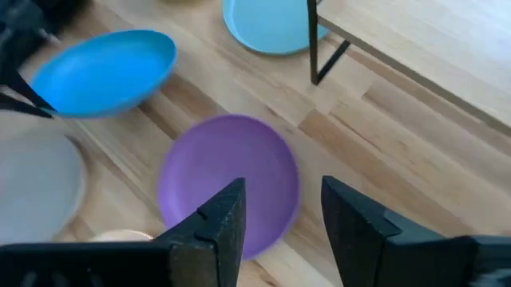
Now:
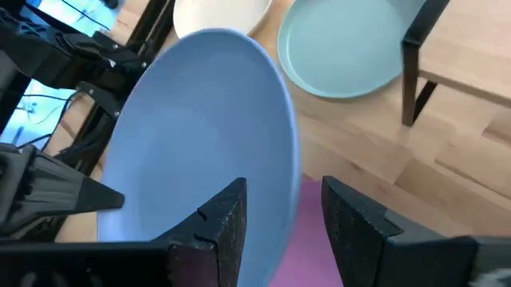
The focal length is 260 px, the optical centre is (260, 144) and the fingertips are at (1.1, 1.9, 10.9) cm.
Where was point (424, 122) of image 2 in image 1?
[326, 83]
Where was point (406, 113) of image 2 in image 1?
[312, 72]
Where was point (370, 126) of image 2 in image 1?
[288, 81]
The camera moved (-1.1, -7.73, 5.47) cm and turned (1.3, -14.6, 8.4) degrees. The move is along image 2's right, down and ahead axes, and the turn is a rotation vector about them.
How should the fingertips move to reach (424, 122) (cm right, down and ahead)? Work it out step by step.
In image 1: (326, 83)
Lens distortion: small
Corrected for the turn = (326, 83) rotated by (-1.3, 14.6, -8.4) degrees = (392, 68)
Disparity in y = 68 - 122 = -54 px
Pixels from centre = 68 - 144 = -76 px
Depth = (focal length * move down - pixels from centre * move ahead) / disparity = (260 * (-7.73) - (-76) * 5.47) / (-54) = (-2009.8 - (-415.72)) / (-54) = -1594.08 / (-54) = 29.5 cm
Right of the camera: about 18.8 cm
Down from the camera: about -2.5 cm
From the fingertips = (right, down, depth) - fingertips = (18.8, -2.5, 29.5) - (1.1, 1.9, 10.9) = (17.7, -4.4, 18.6) cm
Between the fingers? no
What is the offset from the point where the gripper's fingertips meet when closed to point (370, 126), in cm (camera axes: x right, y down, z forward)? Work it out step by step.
In image 1: (288, 81)
Lens distortion: small
Corrected for the turn = (288, 81) rotated by (-1.3, 14.6, -8.4) degrees = (348, 75)
Disparity in y = 75 - 126 = -51 px
Pixels from centre = 75 - 144 = -69 px
Depth = (focal length * move down - pixels from centre * move ahead) / disparity = (260 * (-7.73) - (-69) * 5.47) / (-51) = (-2009.8 - (-377.43)) / (-51) = -1632.37 / (-51) = 32.0 cm
Right of the camera: about 13.7 cm
Down from the camera: about -2.2 cm
From the fingertips = (right, down, depth) - fingertips = (13.7, -2.2, 32.0) - (1.1, 1.9, 10.9) = (12.6, -4.1, 21.1) cm
Between the fingers? no
